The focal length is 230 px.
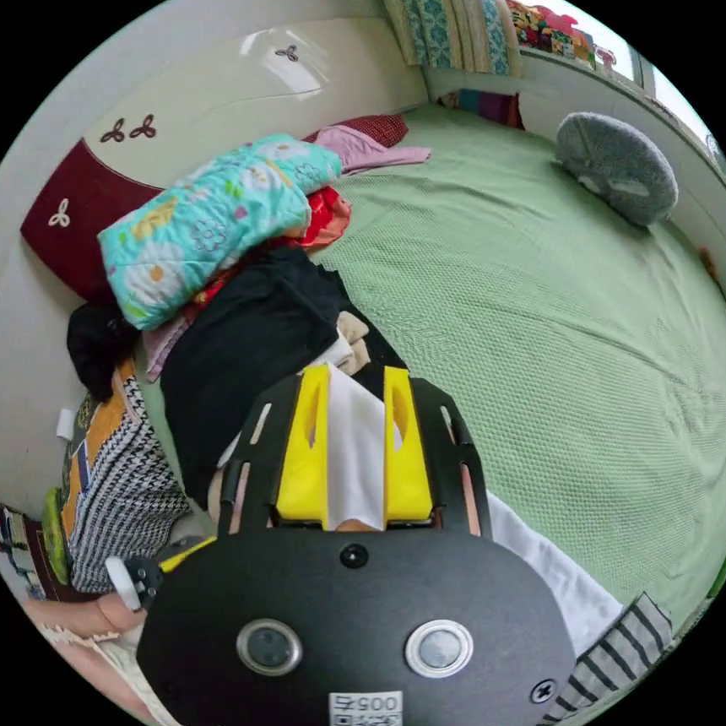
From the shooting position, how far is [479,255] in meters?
0.374

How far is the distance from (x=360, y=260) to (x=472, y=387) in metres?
0.303

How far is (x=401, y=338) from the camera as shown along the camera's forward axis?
341mm

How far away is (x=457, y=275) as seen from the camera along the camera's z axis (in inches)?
14.42

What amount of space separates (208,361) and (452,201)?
0.583 meters

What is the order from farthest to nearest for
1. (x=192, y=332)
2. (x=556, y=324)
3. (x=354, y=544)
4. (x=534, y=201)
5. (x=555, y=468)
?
(x=534, y=201) > (x=192, y=332) > (x=556, y=324) > (x=555, y=468) > (x=354, y=544)

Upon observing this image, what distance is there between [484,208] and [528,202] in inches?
5.53

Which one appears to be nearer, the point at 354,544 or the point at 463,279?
the point at 354,544

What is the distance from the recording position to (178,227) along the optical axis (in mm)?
307

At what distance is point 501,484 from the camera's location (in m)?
0.240

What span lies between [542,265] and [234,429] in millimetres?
560

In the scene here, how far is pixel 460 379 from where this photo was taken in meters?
0.300

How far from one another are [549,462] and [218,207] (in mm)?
666

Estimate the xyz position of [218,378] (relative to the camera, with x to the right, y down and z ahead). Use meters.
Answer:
(-0.192, 0.019, 0.277)

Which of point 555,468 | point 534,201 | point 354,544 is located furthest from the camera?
point 534,201

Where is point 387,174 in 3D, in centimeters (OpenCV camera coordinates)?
(6.7, -52.4, 53.6)

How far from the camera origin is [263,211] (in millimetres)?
370

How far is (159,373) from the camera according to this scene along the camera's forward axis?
1.373 ft

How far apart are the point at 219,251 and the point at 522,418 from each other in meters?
0.560

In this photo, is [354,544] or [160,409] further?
[160,409]

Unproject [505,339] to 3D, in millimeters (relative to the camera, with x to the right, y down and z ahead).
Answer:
(208, -36, 308)

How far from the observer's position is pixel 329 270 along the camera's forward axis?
0.432m

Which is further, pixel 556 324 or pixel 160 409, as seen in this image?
pixel 160 409
